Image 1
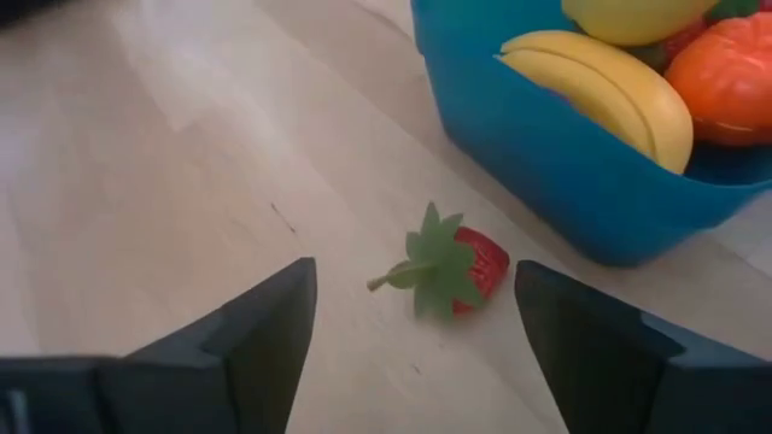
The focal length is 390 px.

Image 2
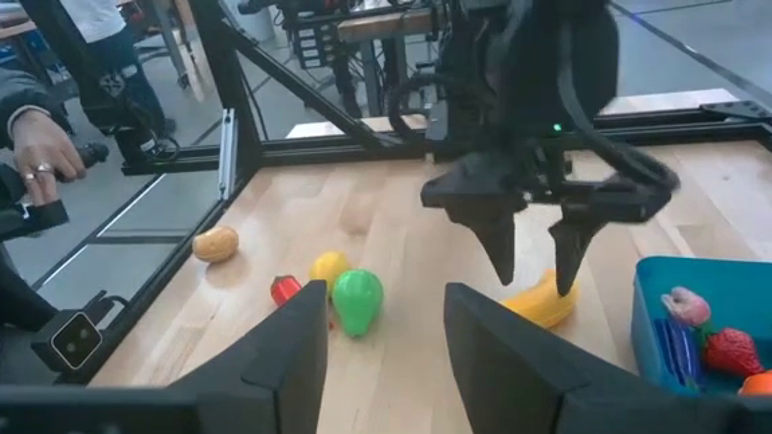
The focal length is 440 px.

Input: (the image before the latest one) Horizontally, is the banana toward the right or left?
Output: Right.
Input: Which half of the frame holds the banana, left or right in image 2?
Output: Right.
